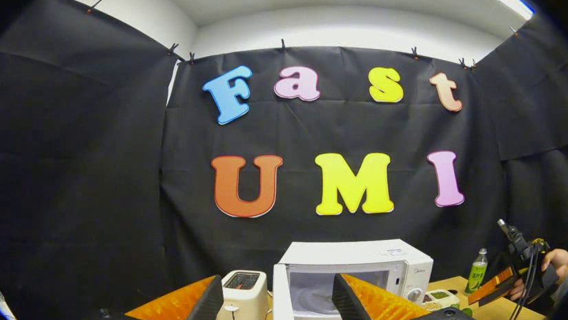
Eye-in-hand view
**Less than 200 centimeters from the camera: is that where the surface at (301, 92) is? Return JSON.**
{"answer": true}

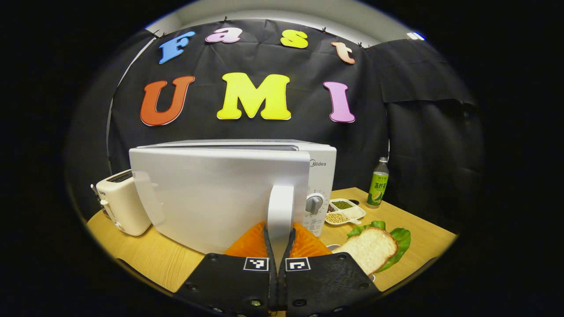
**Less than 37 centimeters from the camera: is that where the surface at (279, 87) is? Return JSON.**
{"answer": false}

